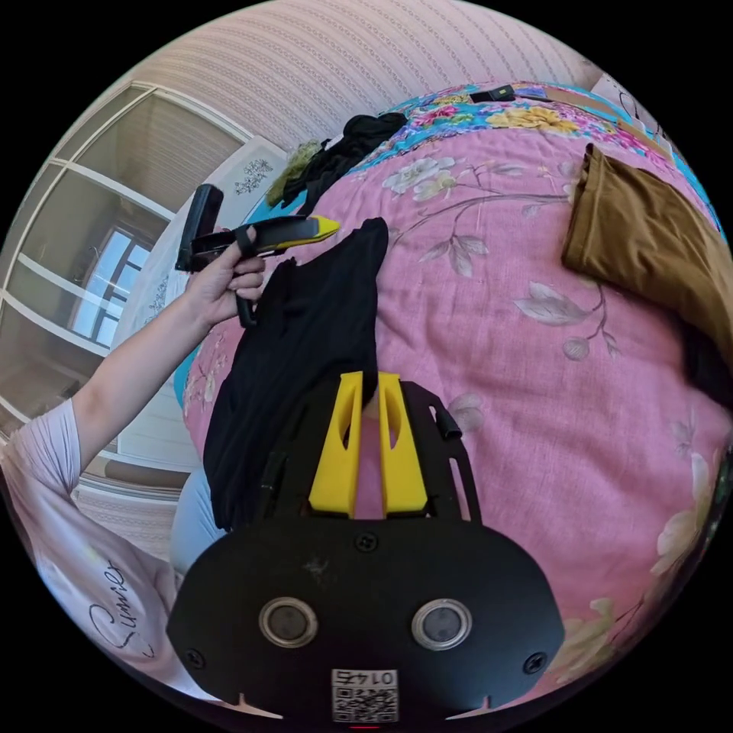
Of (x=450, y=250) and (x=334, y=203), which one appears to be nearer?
(x=450, y=250)

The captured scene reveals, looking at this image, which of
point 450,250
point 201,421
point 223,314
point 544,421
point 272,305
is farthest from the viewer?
point 201,421

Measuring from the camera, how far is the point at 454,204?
15.7 centimetres

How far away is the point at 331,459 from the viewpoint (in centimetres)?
7.2

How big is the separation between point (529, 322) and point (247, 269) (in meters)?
0.262

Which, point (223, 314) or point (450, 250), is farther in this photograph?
point (223, 314)

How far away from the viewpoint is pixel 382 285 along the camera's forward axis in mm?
184

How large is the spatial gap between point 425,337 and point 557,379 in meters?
0.090

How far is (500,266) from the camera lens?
0.125 meters

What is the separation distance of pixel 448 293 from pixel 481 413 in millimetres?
88

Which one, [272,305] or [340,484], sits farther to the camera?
[272,305]

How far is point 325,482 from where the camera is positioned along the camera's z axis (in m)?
0.064

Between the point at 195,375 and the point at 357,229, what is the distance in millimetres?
597

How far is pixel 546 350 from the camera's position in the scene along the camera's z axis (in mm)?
97

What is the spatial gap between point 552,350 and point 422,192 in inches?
8.56

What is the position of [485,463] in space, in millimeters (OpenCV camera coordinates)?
(63, 47, 100)

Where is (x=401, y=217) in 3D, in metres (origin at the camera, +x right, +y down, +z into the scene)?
(0.036, -0.172, 0.197)

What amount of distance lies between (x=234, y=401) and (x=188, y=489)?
37.1 cm

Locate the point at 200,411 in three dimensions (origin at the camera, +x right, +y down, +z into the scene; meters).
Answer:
(-0.395, 0.083, 0.409)

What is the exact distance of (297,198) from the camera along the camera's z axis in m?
0.519

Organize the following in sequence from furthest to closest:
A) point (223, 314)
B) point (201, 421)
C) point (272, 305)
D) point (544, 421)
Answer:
1. point (201, 421)
2. point (272, 305)
3. point (223, 314)
4. point (544, 421)

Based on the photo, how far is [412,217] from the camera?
0.610ft

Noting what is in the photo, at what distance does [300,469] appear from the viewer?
67mm
